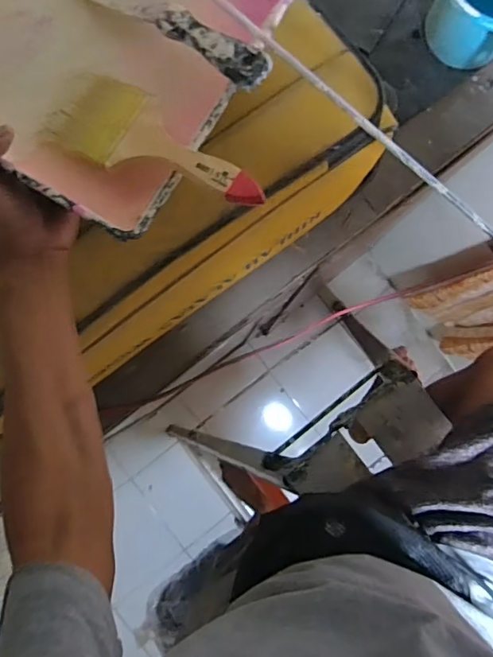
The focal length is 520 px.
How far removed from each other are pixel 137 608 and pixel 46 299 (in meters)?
2.484

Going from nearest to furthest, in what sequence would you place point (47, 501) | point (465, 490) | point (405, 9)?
point (47, 501)
point (465, 490)
point (405, 9)

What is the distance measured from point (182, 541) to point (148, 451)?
0.457 m

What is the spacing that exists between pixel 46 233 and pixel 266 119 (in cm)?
22.1

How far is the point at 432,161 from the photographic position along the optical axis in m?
0.785

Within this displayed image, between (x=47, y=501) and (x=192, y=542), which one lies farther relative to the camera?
(x=192, y=542)

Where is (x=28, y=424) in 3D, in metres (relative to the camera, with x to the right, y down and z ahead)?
(-0.155, 0.068, 0.370)

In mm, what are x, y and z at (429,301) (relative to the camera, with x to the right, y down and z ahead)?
(686, -103, 1951)

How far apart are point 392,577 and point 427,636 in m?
0.102

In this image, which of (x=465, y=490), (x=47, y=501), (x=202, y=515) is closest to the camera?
(x=47, y=501)

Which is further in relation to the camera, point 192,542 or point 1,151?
point 192,542

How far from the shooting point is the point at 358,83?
0.496 metres

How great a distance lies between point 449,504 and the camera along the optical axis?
1.876 feet

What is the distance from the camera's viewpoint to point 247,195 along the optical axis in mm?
361

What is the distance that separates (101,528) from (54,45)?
0.388m

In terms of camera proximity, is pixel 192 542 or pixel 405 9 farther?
pixel 192 542

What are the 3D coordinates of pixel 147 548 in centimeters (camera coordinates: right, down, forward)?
(-47.4, 105.3, 249.7)

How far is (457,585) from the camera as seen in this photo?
19.28 inches

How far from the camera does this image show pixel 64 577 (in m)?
0.322

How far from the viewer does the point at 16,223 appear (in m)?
0.392

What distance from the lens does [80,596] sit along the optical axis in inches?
12.48

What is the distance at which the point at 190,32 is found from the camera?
39.6cm

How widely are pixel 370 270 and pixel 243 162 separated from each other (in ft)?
6.998
